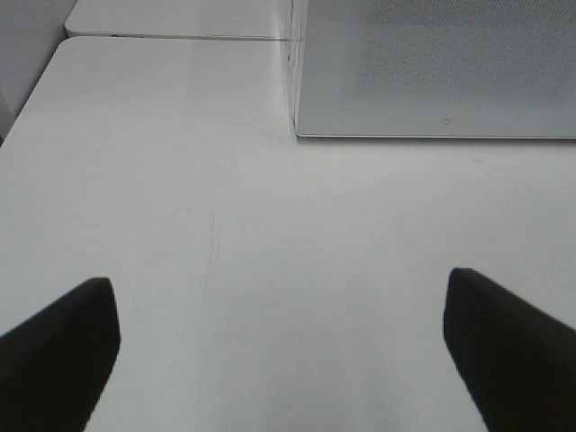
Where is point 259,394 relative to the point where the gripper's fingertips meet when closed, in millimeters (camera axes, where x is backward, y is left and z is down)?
(-225, 21, 122)

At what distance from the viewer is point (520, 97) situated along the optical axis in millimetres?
495

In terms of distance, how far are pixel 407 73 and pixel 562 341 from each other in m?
0.419

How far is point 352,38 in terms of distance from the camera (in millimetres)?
431

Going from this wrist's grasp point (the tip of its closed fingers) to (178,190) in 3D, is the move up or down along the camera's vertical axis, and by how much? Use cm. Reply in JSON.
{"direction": "up", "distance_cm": 3.8}

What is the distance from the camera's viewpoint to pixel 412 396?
0.350 metres

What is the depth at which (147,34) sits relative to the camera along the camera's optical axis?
681mm

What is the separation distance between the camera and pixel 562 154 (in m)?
0.536

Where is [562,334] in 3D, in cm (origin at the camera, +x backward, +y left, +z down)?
(-8.6, -5.3, 2.6)

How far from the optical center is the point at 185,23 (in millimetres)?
704

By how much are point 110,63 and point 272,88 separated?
0.765 feet

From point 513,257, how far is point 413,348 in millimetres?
148

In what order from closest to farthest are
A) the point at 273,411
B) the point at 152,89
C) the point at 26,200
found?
the point at 273,411
the point at 26,200
the point at 152,89

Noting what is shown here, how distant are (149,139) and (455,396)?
412 mm

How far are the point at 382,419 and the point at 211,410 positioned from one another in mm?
130

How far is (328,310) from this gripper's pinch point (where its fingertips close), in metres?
0.285

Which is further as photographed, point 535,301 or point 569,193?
point 569,193

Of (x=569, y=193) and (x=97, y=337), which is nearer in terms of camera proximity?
(x=97, y=337)

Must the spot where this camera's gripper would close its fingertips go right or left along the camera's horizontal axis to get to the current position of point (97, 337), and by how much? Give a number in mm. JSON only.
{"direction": "left", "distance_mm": 45}

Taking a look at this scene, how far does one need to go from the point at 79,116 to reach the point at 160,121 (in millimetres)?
100

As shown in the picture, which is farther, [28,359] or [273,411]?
[273,411]

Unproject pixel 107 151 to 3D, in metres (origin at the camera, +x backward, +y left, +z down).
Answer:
(-0.515, 0.206, -0.052)

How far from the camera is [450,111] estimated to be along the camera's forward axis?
0.505m

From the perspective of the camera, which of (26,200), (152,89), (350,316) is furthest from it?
(152,89)

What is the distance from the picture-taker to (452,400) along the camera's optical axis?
349mm

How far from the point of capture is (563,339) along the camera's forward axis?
84 mm

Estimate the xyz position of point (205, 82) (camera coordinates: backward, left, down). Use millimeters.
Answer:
(-609, 110, -156)
